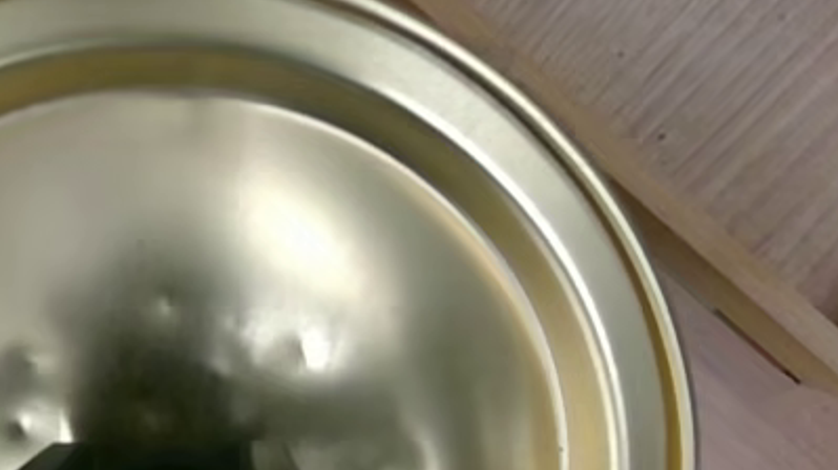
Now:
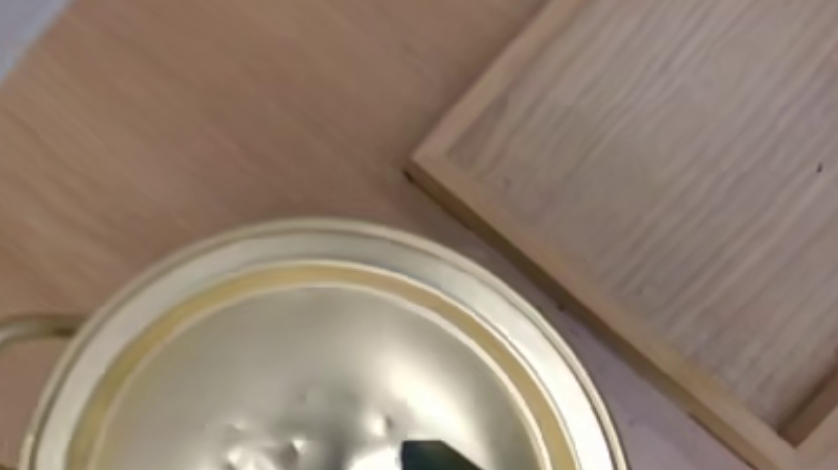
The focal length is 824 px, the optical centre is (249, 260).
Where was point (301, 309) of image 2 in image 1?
[158, 162]
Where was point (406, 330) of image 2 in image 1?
[333, 194]
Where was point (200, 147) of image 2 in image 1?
out of view
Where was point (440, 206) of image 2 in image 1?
hidden
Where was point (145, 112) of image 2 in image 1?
out of view
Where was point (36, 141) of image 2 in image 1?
out of view
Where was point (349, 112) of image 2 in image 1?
out of view
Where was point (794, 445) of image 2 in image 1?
out of view
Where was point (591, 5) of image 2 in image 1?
out of view
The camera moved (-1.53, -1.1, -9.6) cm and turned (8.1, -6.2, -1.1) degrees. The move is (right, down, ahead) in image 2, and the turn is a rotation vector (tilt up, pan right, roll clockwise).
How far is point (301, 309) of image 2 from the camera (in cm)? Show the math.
In image 1: (158, 162)
Lens distortion: small
With the camera's turn undone = (158, 162) rotated by (-8.1, 6.2, 1.1) degrees = (249, 278)
Shift in x = 249 − 301 = -52 px
Pixels from centre = 249 − 249 = 0 px
Depth = (focal length × move right − pixels from centre × move ahead) ÷ shift = (824 × (-1.53) − 0 × (-9.6)) ÷ (-52) = (-1260.72 − 0) ÷ (-52) = -1260.72 ÷ (-52) = 24.2 cm
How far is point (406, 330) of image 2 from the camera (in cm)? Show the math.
In image 1: (333, 194)
Lens distortion: small
With the camera's turn undone = (333, 194) rotated by (-8.1, 6.2, 1.1) degrees = (425, 313)
Shift in x = 425 − 406 = 19 px
Pixels from centre = 425 − 249 = 176 px
Depth = (focal length × move right − pixels from centre × move ahead) ÷ shift = (824 × (-1.53) − 176 × (-9.6)) ÷ 19 = (-1260.72 − (-1689.6)) ÷ 19 = 428.88 ÷ 19 = 22.6 cm
